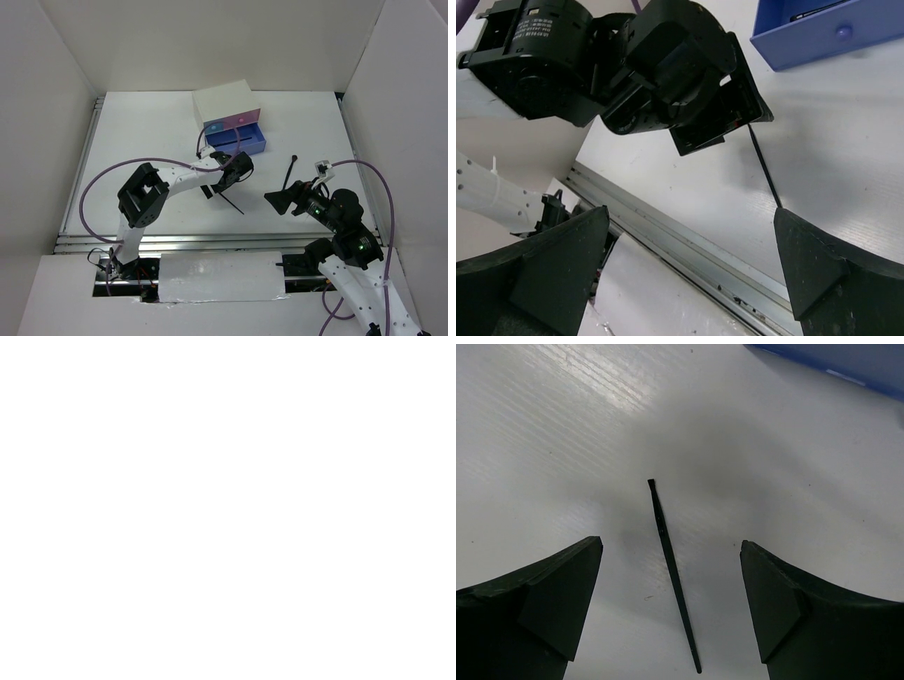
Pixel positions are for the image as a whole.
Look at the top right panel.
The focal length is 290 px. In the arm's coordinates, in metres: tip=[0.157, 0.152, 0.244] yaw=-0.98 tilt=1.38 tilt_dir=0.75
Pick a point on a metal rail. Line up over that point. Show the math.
Metal rail: pixel (702, 250)
Spot straight below the gripper: (833, 268)
Offset right in the image ~ -0.184 m
Offset up in the image ~ 0.044 m
Image right, in the arm's axes = (cos(yaw), sin(yaw)) = (cos(-0.98), sin(-0.98)) = (0.557, -0.830)
Image up, in the arm's axes = (-sin(yaw), cos(yaw)) = (0.830, 0.557)
Move = offset right * image right + offset up * image up = -0.184 * (0.557, -0.830) + 0.044 * (0.830, 0.557) = (-0.066, 0.177) m
Goal = tip + move = (0.157, 0.152) + (-0.066, 0.177) = (0.091, 0.329) m
Length of the move = sqrt((-0.066)**2 + 0.177**2) = 0.189 m
Lined up before moving (within 0.02 m)? 0.189 >= 0.02, so no
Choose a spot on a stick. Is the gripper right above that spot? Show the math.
Stick: pixel (764, 168)
Spot straight below the gripper: (833, 268)
Offset right in the image ~ -0.066 m
Offset up in the image ~ 0.140 m
Image right, in the arm's axes = (cos(yaw), sin(yaw)) = (cos(-0.98), sin(-0.98)) = (0.557, -0.830)
Image up, in the arm's axes = (-sin(yaw), cos(yaw)) = (0.830, 0.557)
Move = offset right * image right + offset up * image up = -0.066 * (0.557, -0.830) + 0.140 * (0.830, 0.557) = (0.079, 0.133) m
Goal = tip + move = (0.157, 0.152) + (0.079, 0.133) = (0.236, 0.285) m
Length of the move = sqrt(0.079**2 + 0.133**2) = 0.155 m
Lined up (within 0.02 m)? 0.155 >= 0.02, so no
